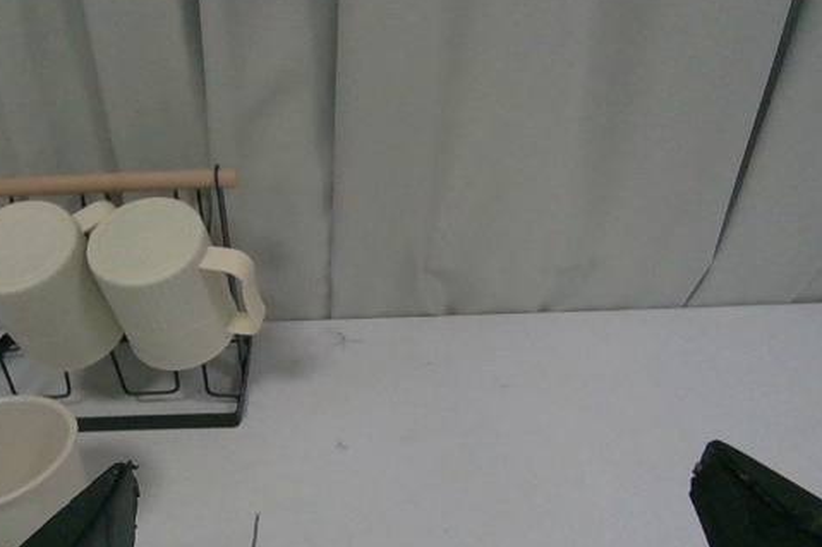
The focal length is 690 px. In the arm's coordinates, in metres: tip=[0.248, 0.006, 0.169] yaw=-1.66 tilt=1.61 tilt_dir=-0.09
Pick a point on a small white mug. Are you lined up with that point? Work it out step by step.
Small white mug: at (19, 261)
Where the gripper would land if it went straight down: below the picture
Gap right in the picture ≈ -0.201 m
Gap up in the picture ≈ 0.298 m
Picture right, in the arm's axes = (cos(yaw), sin(yaw)) = (cos(-1.66), sin(-1.66)) = (-0.089, -0.996)
Picture up, in the arm's axes = (-sin(yaw), cos(yaw)) = (0.996, -0.089)
Move = gap right × picture right + gap up × picture up = -0.201 × (-0.089, -0.996) + 0.298 × (0.996, -0.089) = (0.315, 0.174) m
Target = tip + move = (0.248, 0.006) + (0.315, 0.174) = (0.563, 0.180) m
Length of the move = √(0.315² + 0.174²) = 0.360 m
Lined up (within 0.02 m)? 0.360 ≥ 0.02, so no
